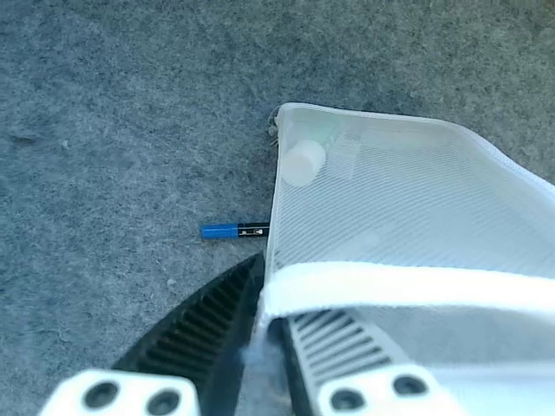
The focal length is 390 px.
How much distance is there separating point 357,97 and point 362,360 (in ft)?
0.741

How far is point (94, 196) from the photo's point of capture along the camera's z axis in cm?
26.3

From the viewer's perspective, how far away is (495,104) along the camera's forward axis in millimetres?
292

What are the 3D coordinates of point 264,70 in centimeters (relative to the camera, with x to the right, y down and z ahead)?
(-0.7, -9.4, 27.3)

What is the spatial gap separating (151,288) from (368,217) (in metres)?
0.153

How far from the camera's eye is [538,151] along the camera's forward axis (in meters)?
0.296

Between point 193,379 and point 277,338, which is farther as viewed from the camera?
point 277,338

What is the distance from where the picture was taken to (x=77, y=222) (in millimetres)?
262

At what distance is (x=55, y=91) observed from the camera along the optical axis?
0.258 m

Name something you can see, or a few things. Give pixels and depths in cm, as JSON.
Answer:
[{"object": "small white cylinder", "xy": [303, 163], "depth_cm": 26.0}]

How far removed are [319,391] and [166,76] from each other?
240mm

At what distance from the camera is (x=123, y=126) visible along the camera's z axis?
264mm

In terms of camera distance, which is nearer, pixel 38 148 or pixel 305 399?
pixel 305 399

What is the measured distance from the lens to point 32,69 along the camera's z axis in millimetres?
256

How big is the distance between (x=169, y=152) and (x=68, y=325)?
0.438ft

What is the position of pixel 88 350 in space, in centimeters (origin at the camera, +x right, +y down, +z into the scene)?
(-12.5, 9.7, 26.4)

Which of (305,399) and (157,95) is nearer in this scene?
(305,399)

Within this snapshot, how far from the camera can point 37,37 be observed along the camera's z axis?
0.841 ft
